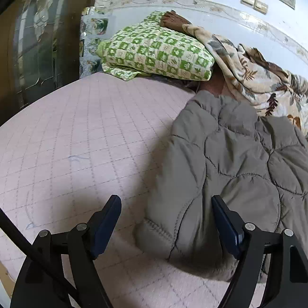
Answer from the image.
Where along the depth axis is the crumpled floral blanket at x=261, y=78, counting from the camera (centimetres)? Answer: Approx. 45.6 centimetres
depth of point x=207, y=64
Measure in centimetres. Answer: Approx. 42.2 centimetres
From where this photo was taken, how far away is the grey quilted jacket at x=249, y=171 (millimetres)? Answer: Approx. 135 millimetres
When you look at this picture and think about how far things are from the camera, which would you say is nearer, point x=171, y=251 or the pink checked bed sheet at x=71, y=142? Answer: Point x=171, y=251
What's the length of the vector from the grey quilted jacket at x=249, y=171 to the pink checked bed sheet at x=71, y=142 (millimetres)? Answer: Approx. 280 millimetres
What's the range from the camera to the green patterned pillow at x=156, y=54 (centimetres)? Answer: Approx. 46.4 centimetres
